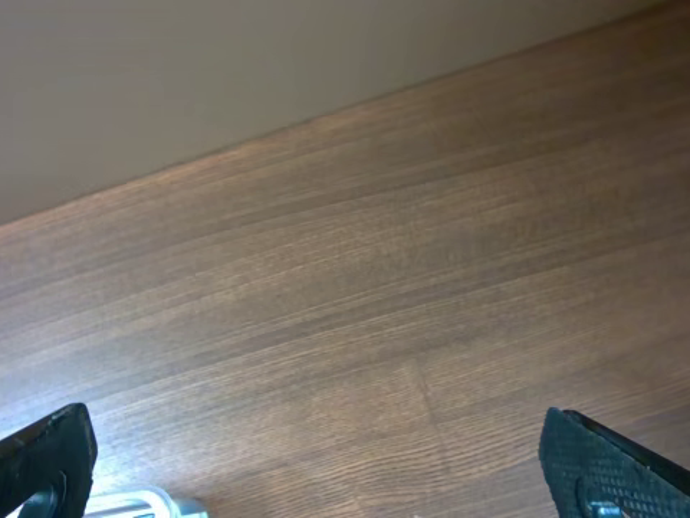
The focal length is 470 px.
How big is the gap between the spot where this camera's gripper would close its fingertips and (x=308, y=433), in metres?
0.310

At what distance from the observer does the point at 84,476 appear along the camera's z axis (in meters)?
0.089

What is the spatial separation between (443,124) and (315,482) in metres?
0.373

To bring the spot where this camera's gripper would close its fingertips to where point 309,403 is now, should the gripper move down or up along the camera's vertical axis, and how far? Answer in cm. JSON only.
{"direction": "down", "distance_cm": 8.8}

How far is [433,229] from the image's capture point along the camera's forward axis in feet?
1.486

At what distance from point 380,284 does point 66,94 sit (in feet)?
1.056

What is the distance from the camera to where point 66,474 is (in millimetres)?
83

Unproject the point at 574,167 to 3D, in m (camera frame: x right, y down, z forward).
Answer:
(0.227, -0.091, 0.468)

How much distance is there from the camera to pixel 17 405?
0.416m

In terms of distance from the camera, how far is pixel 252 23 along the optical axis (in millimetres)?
394

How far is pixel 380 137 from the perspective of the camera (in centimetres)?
50.6

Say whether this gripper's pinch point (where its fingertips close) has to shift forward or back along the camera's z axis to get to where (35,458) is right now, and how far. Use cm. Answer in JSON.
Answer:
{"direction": "back", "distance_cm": 2.2}

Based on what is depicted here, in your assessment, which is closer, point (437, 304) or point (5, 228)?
point (437, 304)

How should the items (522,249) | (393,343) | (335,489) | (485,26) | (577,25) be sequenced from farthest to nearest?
(577,25)
(485,26)
(522,249)
(393,343)
(335,489)

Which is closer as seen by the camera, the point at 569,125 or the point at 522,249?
the point at 522,249

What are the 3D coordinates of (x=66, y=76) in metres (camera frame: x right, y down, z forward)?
(-0.233, -0.152, 0.378)

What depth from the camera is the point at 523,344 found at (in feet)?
1.307

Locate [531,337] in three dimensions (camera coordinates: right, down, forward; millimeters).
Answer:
(158, 67, 400)

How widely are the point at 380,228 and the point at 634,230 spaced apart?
23.2 centimetres

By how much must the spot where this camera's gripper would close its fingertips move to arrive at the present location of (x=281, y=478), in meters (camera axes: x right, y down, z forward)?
(-0.048, 0.141, 0.276)

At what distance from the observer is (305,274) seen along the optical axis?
44.5 cm

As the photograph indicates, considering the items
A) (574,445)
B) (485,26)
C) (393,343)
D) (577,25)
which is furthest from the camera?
(577,25)

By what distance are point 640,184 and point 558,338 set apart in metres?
0.181

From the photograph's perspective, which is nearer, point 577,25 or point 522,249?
point 522,249

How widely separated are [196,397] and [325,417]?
4.56 inches

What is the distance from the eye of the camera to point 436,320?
41.4cm

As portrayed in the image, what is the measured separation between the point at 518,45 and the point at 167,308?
47.6 centimetres
